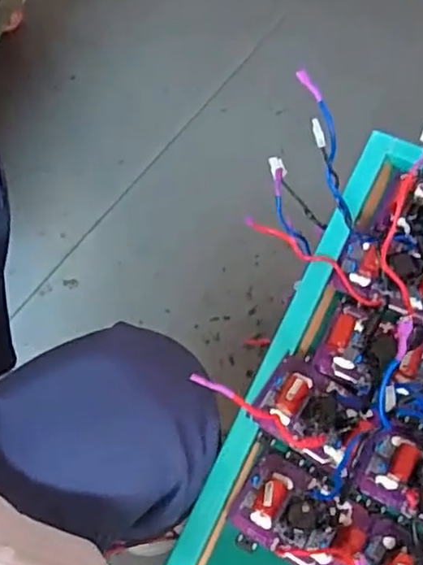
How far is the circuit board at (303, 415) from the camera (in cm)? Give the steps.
Edge pixels: (266, 384), (345, 443)
Physical size ≈ 7.9 cm
Apparent size = √((345 - 266)² + (443 - 384)²) = 99 px
Focal length ≈ 640 px
Depth = focal length · physical size / apparent size = 640 · 7.9 / 99 = 51.1 cm
